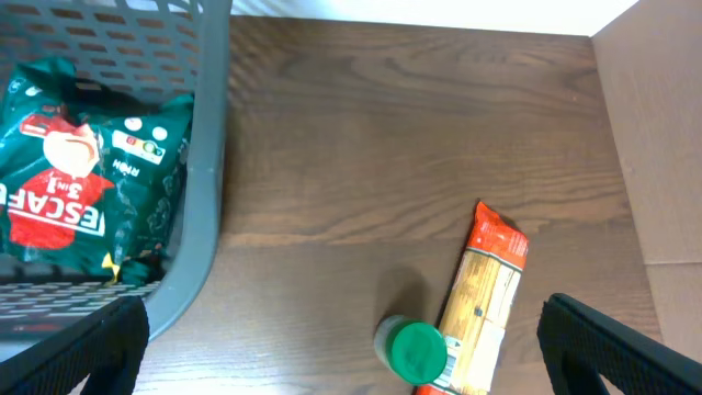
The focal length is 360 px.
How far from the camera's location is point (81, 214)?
359mm

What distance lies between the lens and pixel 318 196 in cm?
49.9

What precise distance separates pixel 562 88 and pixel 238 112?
53.9 cm

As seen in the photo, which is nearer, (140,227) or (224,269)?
(140,227)

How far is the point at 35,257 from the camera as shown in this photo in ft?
1.232

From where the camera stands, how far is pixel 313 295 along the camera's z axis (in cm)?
46.9

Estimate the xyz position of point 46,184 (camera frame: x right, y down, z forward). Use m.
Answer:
(-0.304, -0.011, 0.355)

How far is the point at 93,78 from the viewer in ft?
1.354

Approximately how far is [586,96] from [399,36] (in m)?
0.343

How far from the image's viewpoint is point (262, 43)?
1.761 feet

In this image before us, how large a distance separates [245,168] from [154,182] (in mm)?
145

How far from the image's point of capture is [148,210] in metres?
0.364

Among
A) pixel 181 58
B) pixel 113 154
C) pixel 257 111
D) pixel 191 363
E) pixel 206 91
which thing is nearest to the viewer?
pixel 206 91

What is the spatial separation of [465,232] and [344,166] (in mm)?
201

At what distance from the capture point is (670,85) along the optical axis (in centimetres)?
51.4

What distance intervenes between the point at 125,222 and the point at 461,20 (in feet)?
1.865

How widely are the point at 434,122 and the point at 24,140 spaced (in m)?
0.499

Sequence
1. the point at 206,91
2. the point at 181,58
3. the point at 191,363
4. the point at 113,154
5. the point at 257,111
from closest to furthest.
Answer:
1. the point at 206,91
2. the point at 113,154
3. the point at 181,58
4. the point at 191,363
5. the point at 257,111

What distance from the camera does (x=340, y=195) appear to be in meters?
0.504

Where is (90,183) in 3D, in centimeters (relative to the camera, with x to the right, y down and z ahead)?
(-25.9, -1.2, 35.5)

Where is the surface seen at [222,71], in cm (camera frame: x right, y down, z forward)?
(-7.7, -7.6, 21.8)

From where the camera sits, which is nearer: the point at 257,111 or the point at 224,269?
the point at 224,269

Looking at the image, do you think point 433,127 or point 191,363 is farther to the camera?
point 433,127
